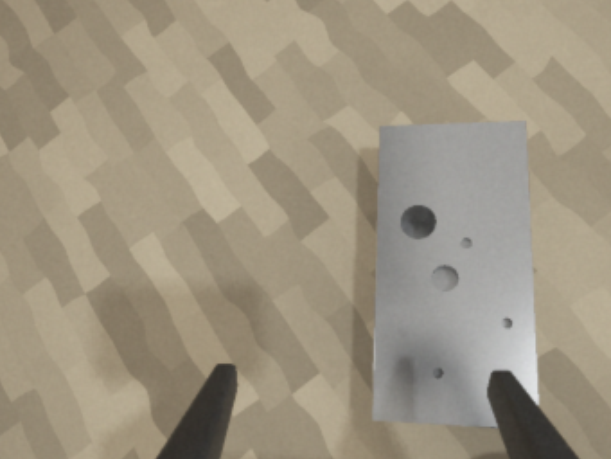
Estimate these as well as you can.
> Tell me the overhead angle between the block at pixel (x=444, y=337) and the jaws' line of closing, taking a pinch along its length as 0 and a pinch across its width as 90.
About 89 deg.
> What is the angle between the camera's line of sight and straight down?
About 20 deg.
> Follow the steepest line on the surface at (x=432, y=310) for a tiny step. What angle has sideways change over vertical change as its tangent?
About 90 deg.
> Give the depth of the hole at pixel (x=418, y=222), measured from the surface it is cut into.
About 1 inch.
